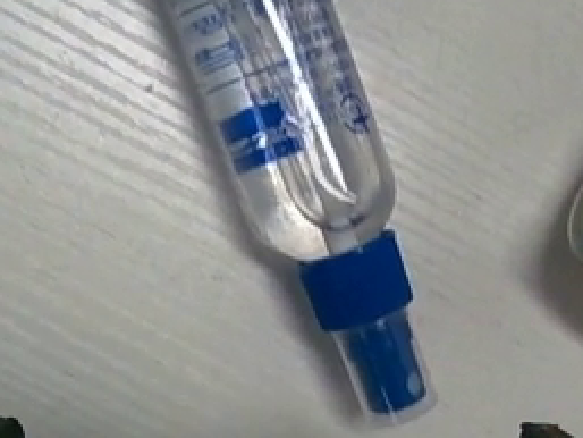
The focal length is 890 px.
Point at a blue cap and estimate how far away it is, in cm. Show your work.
Position in the image: (361, 289)
Edge pixels: (345, 253), (408, 408)
Apparent span = √((408 − 345)² + (408 − 253)²) = 167 px
True span ≈ 3.8 cm
Distance = focal length × true span ÷ apparent span = 890 × 3.8 ÷ 167 = 20.3 cm
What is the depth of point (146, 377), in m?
0.20
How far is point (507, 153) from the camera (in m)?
0.22
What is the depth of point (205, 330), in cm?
20.7
